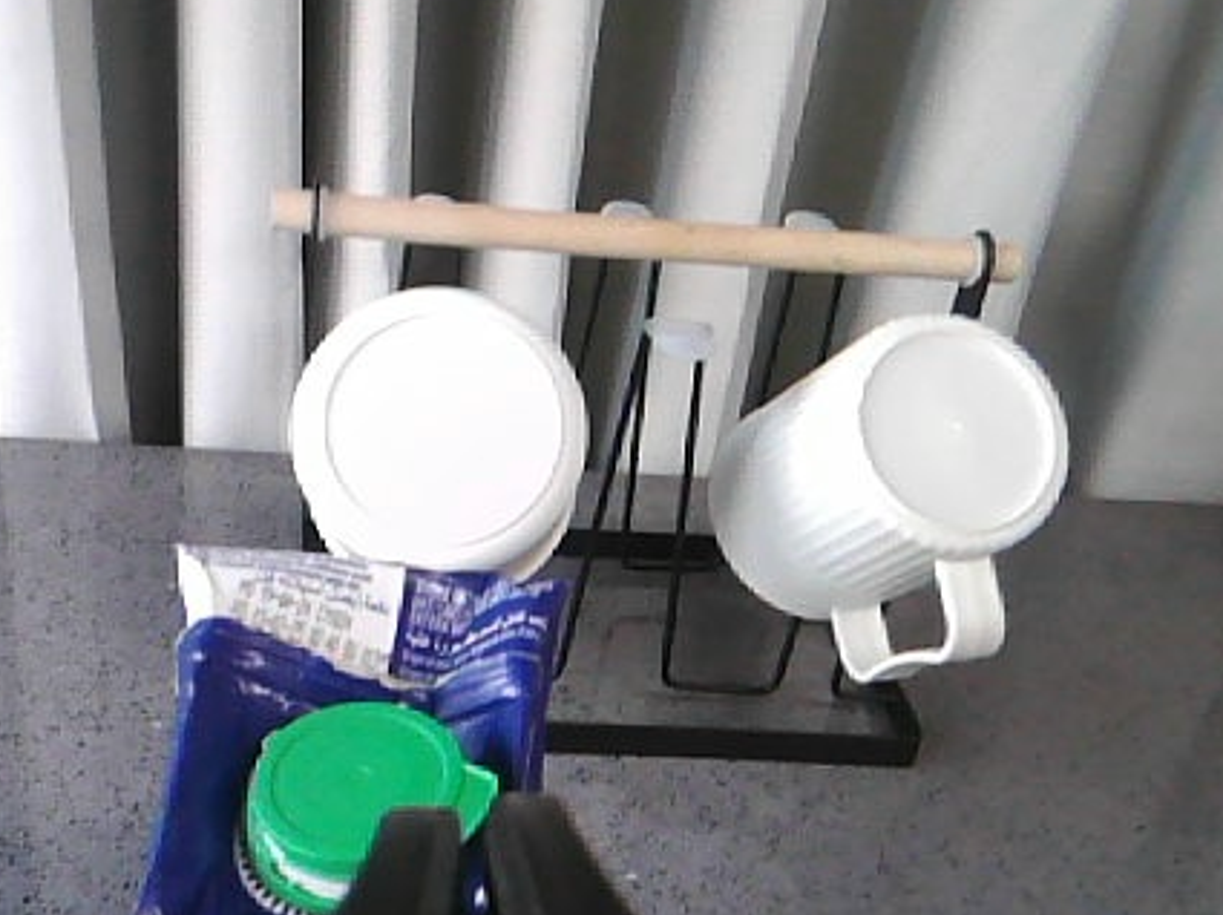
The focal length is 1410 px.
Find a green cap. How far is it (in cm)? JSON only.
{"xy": [349, 763], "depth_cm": 19.9}
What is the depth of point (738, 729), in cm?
49.3
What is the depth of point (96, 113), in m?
0.558
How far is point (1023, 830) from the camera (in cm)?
48.7
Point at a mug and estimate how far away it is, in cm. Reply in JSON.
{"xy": [913, 456], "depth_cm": 40.6}
